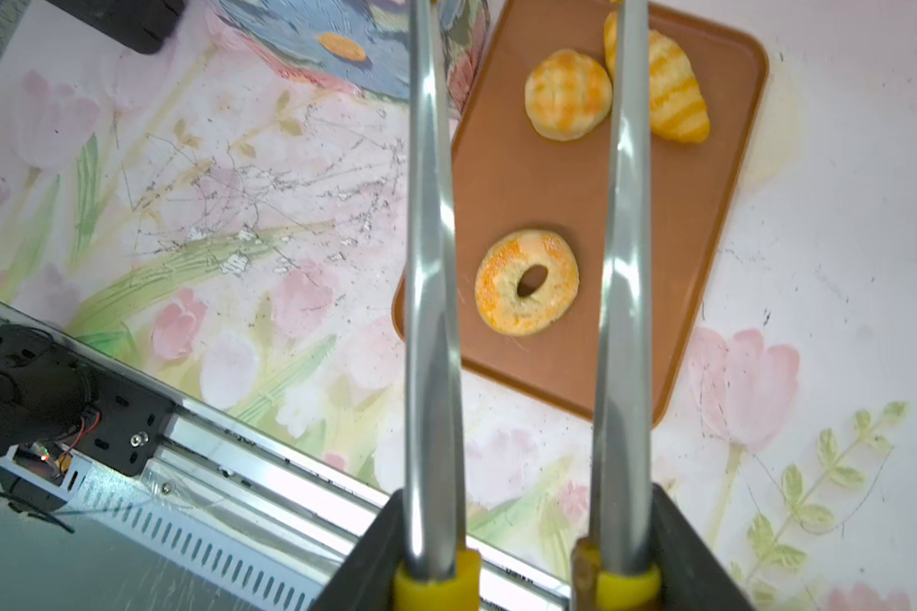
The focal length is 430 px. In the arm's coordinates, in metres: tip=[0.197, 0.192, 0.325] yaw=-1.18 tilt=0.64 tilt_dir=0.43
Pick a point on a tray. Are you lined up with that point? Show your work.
Tray: pixel (552, 182)
Where the gripper would land if lowered straight down: (534, 387)
Offset right in the image ≈ 0.018 m
Offset up in the image ≈ 0.183 m
Image right, in the arm's axes = (cos(yaw), sin(yaw)) = (cos(-1.18), sin(-1.18)) = (0.381, -0.925)
Image up, in the arm's axes = (-sin(yaw), cos(yaw)) = (0.925, 0.381)
Move = offset right * image right + offset up * image up = 0.018 * (0.381, -0.925) + 0.183 * (0.925, 0.381) = (0.176, 0.053) m
Target = tip + move = (0.197, 0.192) + (0.176, 0.053) = (0.373, 0.245) m
Distance to move = sqrt(0.176^2 + 0.053^2) = 0.184 m
Lined up (within 0.02 m)? 0.184 >= 0.02, so no
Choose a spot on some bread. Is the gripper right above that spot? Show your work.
Bread: pixel (568, 94)
Where the gripper would land if lowered straight down: (534, 387)
Offset right in the image ≈ 0.031 m
Offset up in the image ≈ 0.240 m
Image right, in the arm's axes = (cos(yaw), sin(yaw)) = (cos(-1.18), sin(-1.18)) = (0.381, -0.925)
Image up, in the arm's axes = (-sin(yaw), cos(yaw)) = (0.925, 0.381)
Move = offset right * image right + offset up * image up = 0.031 * (0.381, -0.925) + 0.240 * (0.925, 0.381) = (0.234, 0.063) m
Target = tip + move = (0.197, 0.192) + (0.234, 0.063) = (0.431, 0.255) m
Distance to move = sqrt(0.234^2 + 0.063^2) = 0.242 m
Lined up (within 0.02 m)? 0.242 >= 0.02, so no
